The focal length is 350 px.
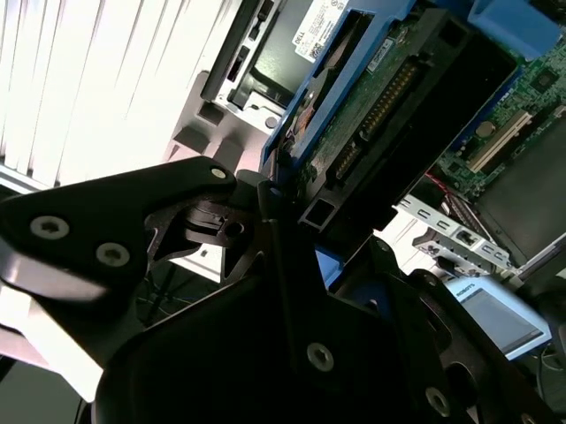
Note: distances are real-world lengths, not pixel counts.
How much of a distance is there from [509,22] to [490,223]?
0.393m

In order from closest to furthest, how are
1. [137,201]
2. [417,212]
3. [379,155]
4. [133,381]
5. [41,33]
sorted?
[133,381]
[137,201]
[379,155]
[417,212]
[41,33]

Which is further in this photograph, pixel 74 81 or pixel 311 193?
pixel 74 81

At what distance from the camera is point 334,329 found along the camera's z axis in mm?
77

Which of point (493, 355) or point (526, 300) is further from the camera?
point (526, 300)

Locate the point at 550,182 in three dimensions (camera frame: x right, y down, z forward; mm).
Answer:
(283, -29, 365)

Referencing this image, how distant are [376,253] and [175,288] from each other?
1514 mm

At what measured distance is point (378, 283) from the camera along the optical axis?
104 mm

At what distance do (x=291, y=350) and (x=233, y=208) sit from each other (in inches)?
2.15

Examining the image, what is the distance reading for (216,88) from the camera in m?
0.259

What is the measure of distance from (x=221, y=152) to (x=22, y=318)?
366 mm

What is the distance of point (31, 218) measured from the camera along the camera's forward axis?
67 millimetres

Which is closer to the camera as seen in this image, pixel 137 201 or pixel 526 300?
pixel 137 201

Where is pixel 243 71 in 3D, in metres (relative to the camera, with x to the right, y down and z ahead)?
(-0.028, -0.101, 0.255)

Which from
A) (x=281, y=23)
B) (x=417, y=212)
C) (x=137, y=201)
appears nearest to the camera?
(x=137, y=201)

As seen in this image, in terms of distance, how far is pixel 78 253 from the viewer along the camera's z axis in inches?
2.57

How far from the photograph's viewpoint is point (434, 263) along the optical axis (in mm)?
553

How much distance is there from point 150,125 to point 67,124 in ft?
0.376

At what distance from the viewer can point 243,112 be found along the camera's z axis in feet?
0.872

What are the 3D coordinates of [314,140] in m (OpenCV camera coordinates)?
(0.013, -0.027, 0.138)

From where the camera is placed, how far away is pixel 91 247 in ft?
0.222

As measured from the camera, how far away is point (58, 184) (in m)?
0.515

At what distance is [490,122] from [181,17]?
37.5 centimetres
